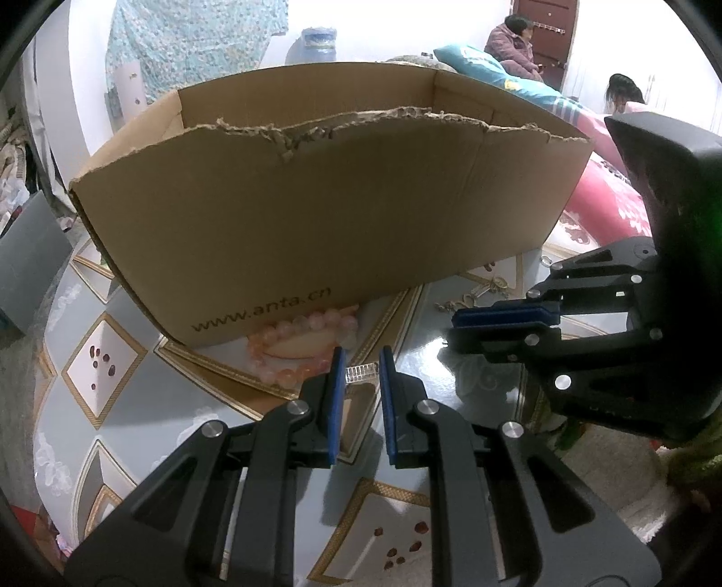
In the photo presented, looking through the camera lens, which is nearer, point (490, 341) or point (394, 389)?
point (394, 389)

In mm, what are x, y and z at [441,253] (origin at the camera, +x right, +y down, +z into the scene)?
(46, -20, 157)

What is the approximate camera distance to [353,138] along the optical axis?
0.268 feet

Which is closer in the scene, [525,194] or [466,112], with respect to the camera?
[525,194]

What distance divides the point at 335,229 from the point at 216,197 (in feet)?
0.16

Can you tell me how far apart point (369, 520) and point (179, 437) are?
10.1 cm

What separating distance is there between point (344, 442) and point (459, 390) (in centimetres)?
6.5

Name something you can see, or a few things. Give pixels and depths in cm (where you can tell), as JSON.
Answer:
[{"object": "brown cardboard box", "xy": [325, 216], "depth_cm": 10.4}, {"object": "pink bead bracelet", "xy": [302, 342]}]

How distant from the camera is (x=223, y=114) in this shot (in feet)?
0.70

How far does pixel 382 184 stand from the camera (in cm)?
10.2

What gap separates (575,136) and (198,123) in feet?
1.12

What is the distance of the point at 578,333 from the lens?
0.16 metres

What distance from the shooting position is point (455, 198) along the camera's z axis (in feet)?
0.41

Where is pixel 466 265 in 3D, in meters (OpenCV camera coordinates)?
(0.072, -0.015, 0.182)

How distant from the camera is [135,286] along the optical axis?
8.9 centimetres

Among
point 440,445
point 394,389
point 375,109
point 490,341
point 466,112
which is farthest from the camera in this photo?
point 375,109

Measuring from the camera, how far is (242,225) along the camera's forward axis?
91 mm

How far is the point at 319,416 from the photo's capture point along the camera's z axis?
0.257 feet
